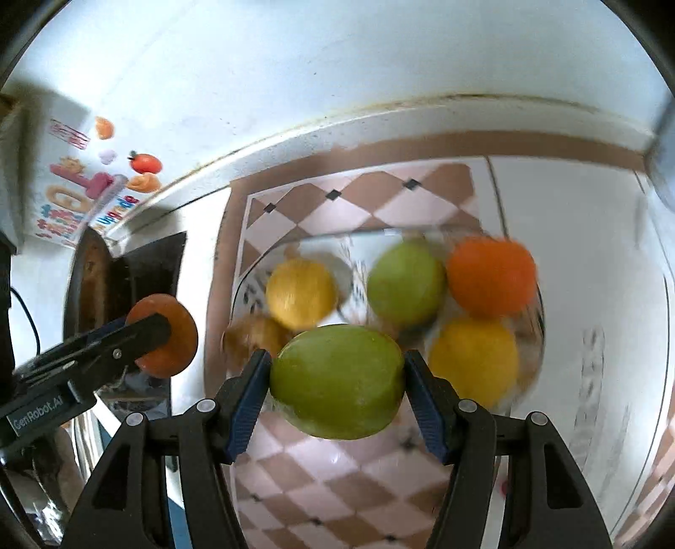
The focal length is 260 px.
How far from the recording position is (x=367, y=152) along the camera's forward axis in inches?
10.15

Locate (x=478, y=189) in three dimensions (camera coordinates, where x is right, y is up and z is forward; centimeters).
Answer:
(13.2, 9.0, 20.5)

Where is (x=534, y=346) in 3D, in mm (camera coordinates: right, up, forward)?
(143, -43, 144)

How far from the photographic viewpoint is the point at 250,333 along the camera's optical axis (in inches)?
7.55

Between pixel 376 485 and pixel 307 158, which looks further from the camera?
pixel 307 158

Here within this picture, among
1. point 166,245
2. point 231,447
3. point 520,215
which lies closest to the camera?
point 231,447

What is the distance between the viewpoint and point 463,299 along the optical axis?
0.477ft

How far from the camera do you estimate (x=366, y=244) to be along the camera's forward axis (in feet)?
0.703

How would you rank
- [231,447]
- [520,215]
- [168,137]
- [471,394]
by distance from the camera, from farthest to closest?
1. [168,137]
2. [520,215]
3. [471,394]
4. [231,447]

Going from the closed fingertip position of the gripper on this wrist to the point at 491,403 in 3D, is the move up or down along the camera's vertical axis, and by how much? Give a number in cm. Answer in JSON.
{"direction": "down", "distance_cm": 3.3}

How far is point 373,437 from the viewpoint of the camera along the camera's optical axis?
0.199m

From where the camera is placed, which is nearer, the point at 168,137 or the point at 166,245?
the point at 168,137

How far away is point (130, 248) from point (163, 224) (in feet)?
0.581

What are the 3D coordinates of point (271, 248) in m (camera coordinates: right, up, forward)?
(-0.072, 0.042, 0.282)

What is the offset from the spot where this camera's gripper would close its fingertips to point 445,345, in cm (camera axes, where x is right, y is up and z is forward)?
(6.2, 0.3, 0.8)

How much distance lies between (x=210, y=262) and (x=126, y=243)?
0.408 metres

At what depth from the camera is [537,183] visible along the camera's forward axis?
180mm

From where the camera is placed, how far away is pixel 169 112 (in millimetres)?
198

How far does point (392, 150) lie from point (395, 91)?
0.067 metres

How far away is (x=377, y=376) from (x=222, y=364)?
246 mm

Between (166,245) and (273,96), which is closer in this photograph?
(273,96)

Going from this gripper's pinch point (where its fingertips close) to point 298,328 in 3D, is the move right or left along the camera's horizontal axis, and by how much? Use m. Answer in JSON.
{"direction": "left", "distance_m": 0.031}

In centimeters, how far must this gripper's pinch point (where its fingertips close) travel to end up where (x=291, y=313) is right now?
7.4

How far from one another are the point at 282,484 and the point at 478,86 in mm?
452

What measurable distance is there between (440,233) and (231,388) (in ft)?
0.576

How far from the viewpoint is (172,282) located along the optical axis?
13.59 inches

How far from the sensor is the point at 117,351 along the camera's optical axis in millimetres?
93
